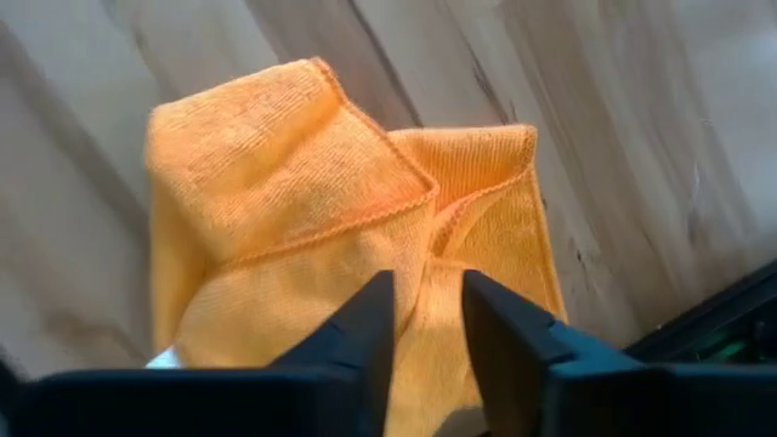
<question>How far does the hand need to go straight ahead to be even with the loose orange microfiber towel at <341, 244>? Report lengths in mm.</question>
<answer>54 mm</answer>
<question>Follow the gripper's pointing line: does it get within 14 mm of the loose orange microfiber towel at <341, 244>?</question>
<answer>No</answer>
